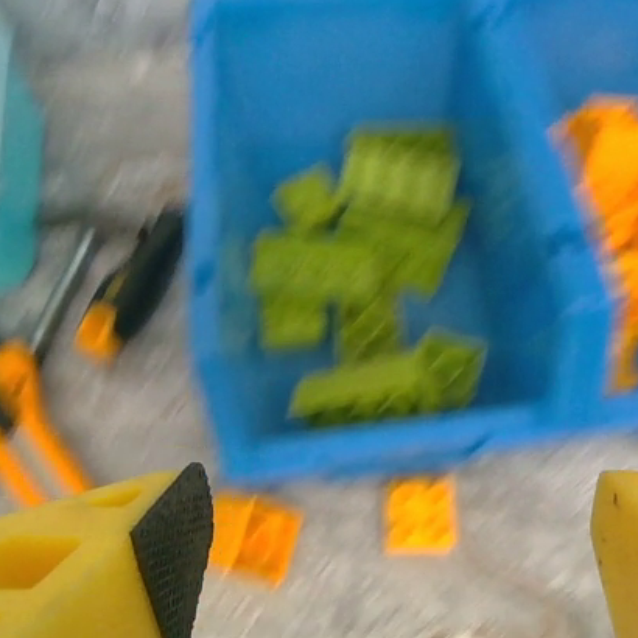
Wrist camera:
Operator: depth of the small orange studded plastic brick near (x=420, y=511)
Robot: 293 millimetres
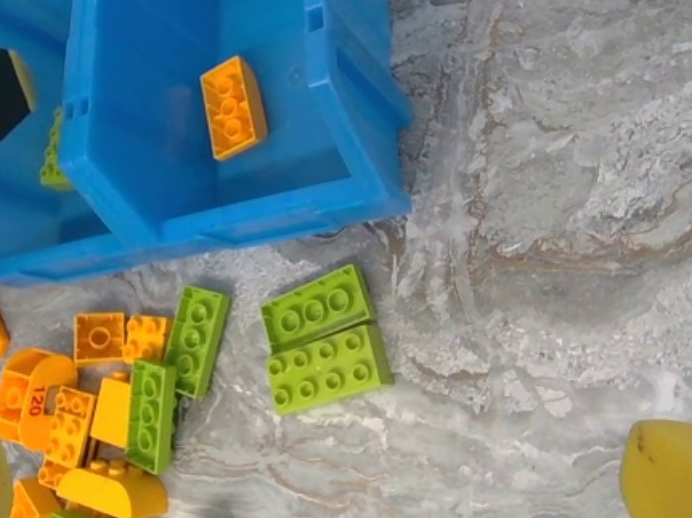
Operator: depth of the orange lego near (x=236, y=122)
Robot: 396 millimetres
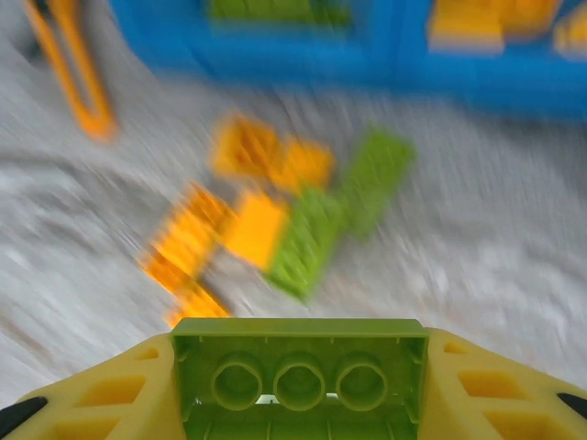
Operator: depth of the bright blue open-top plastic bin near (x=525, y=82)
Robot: 170 millimetres
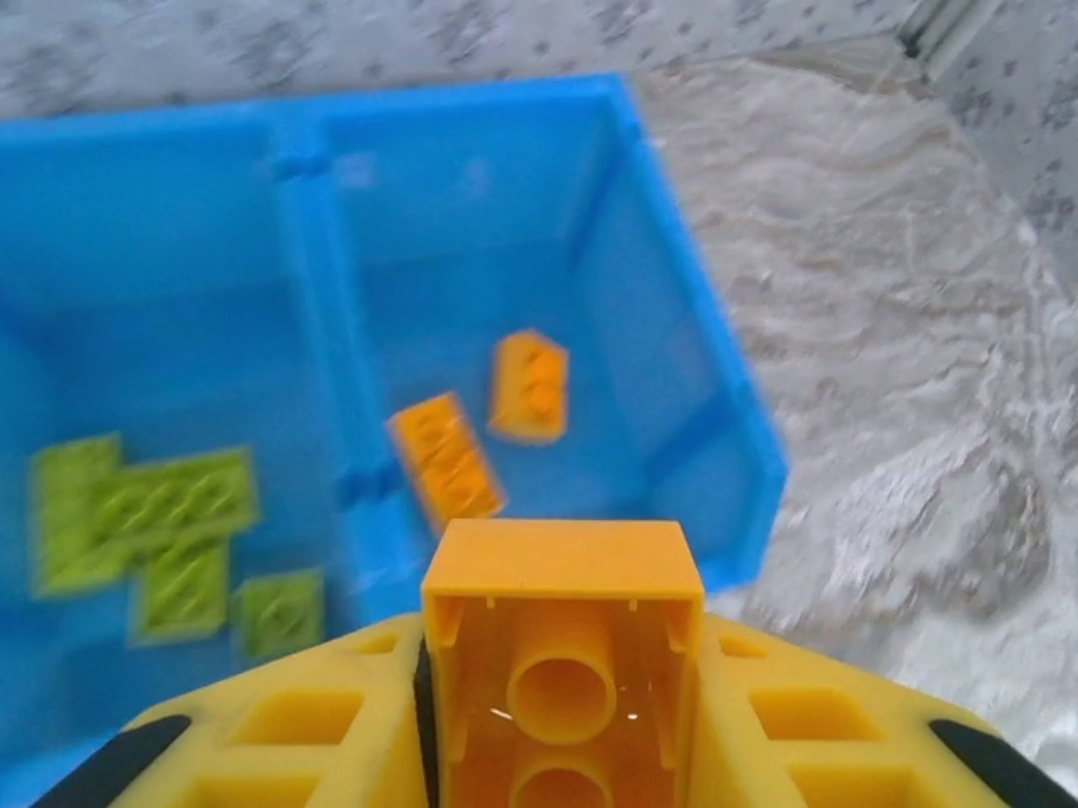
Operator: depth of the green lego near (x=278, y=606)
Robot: 281 millimetres
